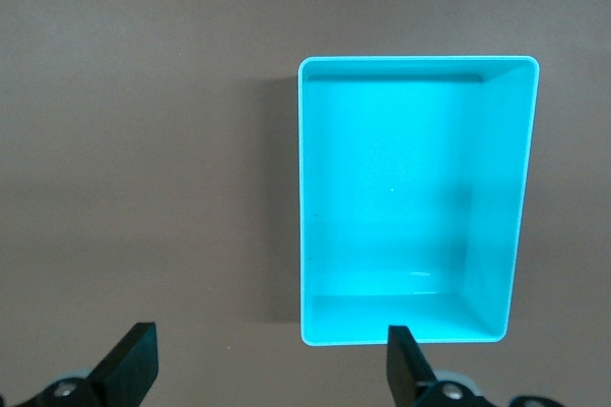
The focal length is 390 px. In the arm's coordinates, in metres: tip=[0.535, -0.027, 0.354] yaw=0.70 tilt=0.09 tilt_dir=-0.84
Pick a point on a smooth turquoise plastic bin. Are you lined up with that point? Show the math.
Smooth turquoise plastic bin: pixel (320, 201)
Going straight down, the gripper lands at: (289, 183)
Error right in the image ≈ 0.039 m
Error up in the image ≈ -0.025 m
Image right, in the arm's axes = (cos(yaw), sin(yaw)) = (cos(0.70), sin(0.70)) = (0.765, 0.644)
Image up, in the arm's axes = (-sin(yaw), cos(yaw)) = (-0.644, 0.765)
Move = error right * image right + error up * image up = 0.039 * (0.765, 0.644) + (-0.025) * (-0.644, 0.765) = (0.046, 0.006) m
Target = tip + move = (0.535, -0.027) + (0.046, 0.006) = (0.581, -0.021) m
Distance to move = sqrt(0.046^2 + 0.006^2) = 0.046 m
Lined up (within 0.02 m)? 0.046 >= 0.02, so no
